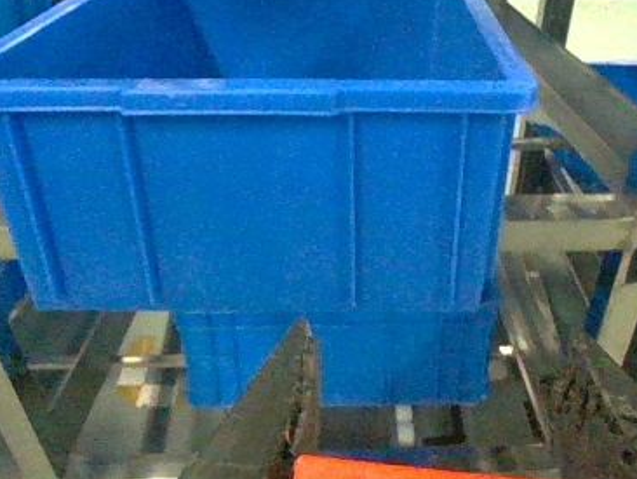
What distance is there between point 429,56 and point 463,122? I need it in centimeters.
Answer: 45.0 centimeters
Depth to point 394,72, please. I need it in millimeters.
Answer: 860 millimeters
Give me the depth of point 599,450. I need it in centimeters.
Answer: 7.9 centimeters
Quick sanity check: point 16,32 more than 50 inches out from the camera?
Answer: No
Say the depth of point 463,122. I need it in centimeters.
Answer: 40.0 centimeters
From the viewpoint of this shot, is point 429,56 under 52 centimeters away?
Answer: No
